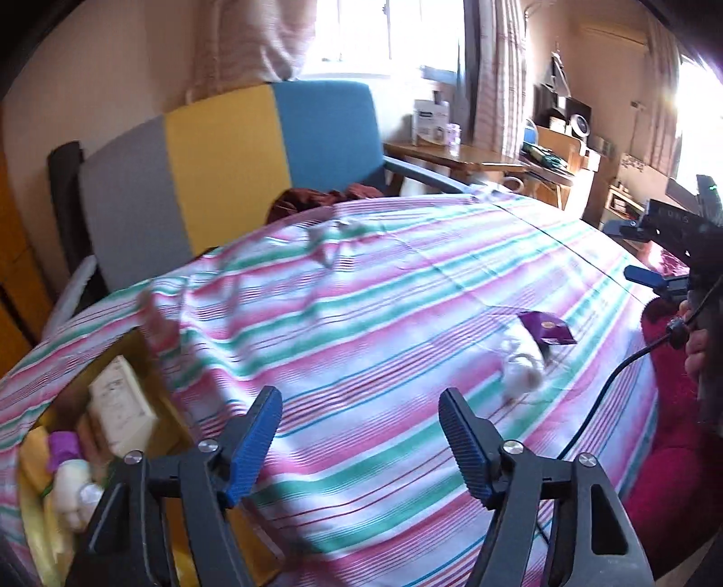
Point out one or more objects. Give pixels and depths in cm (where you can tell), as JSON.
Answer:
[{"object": "cream carton", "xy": [122, 400]}, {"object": "yellow box", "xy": [142, 360], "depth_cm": 24.6}]

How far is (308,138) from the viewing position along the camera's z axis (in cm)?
78.9

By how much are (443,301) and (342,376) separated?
16.0 cm

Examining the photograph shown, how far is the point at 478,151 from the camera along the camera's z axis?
112.8 centimetres

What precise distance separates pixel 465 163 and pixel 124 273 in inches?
50.23

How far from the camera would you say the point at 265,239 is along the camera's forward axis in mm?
411

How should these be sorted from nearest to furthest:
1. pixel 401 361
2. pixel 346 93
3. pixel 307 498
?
pixel 307 498 < pixel 401 361 < pixel 346 93

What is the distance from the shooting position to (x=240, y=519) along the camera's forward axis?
0.151 meters

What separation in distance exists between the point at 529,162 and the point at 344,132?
4.172 ft

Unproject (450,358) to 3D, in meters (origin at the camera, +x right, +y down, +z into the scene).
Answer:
(0.090, 0.042, 0.262)

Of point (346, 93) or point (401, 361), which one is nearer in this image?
point (401, 361)

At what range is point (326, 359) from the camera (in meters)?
0.264

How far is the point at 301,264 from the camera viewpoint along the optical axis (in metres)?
0.388

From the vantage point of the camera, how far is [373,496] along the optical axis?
0.166 metres

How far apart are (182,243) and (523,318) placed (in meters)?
0.940

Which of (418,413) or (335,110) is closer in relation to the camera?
(418,413)

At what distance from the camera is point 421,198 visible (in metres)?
0.558

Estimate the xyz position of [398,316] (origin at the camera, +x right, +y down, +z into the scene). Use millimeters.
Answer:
(44, 1, 309)
